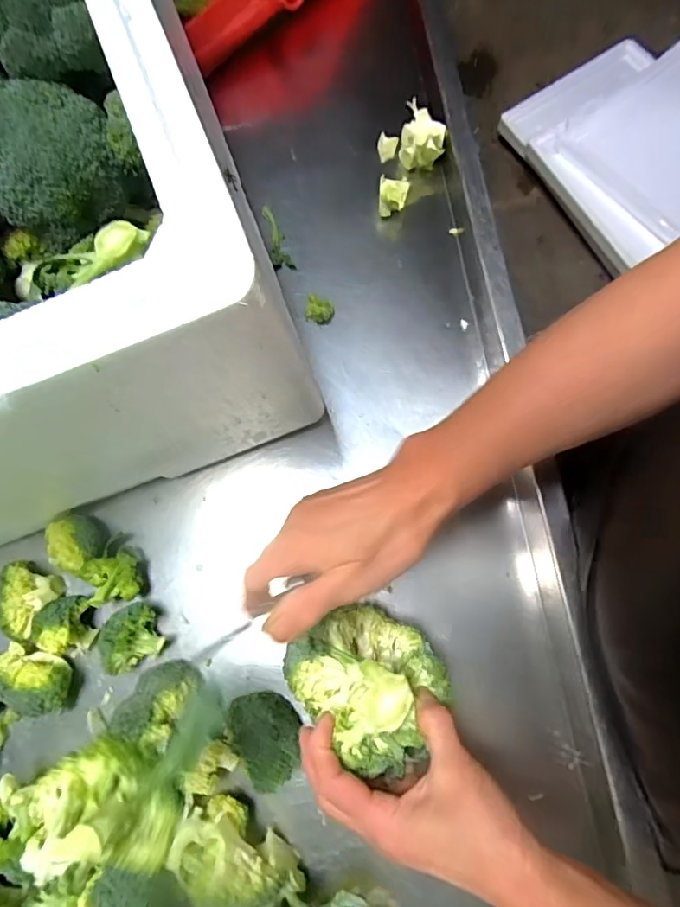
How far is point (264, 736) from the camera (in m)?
0.376
